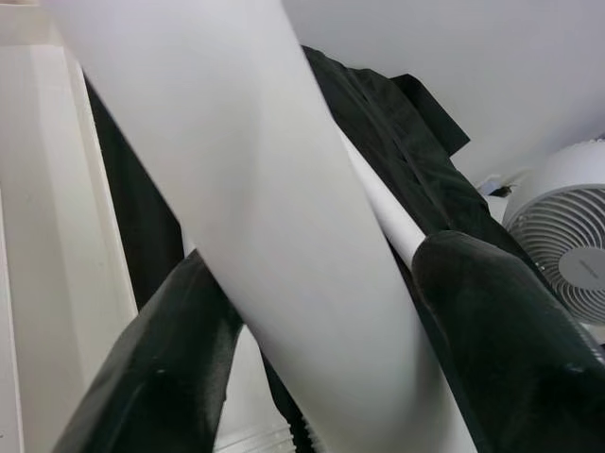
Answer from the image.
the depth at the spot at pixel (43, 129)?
approx. 30.2 cm
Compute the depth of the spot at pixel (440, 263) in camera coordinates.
approx. 8.0 cm
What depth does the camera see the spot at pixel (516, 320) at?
approx. 6.2 cm
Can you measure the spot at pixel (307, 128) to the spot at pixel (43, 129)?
approx. 32.5 cm
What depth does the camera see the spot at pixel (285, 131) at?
approx. 6.1 cm
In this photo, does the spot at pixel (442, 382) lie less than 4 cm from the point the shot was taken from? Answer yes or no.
no
